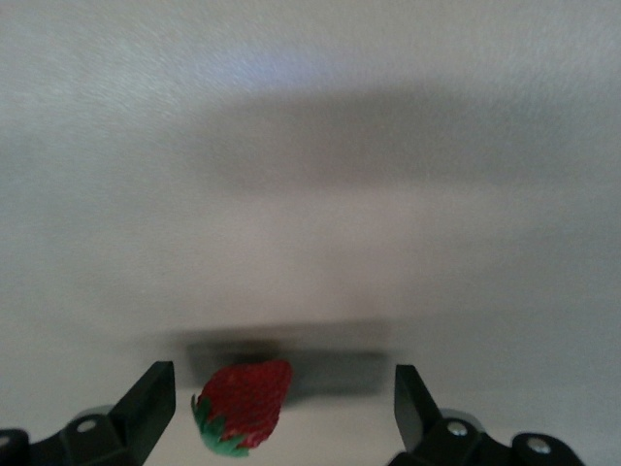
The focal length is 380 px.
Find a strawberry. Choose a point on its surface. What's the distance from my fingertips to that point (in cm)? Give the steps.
Where the fingertips would meet: pixel (288, 371), depth ≈ 16.4 cm
Strawberry: pixel (236, 410), depth ≈ 13.1 cm
Forward = object depth − fingertip depth = 13.1 − 16.4 = -3.3 cm
Right of the fingertips ≈ -1.6 cm
Down from the fingertips ≈ 0.2 cm
Straight-line distance = √(forward² + right² + down²) = √((-3.3)² + (-1.6)² + 0.2²) = 3.7 cm
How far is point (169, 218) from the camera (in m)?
0.13
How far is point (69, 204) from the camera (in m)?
0.13
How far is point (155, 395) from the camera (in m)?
0.13
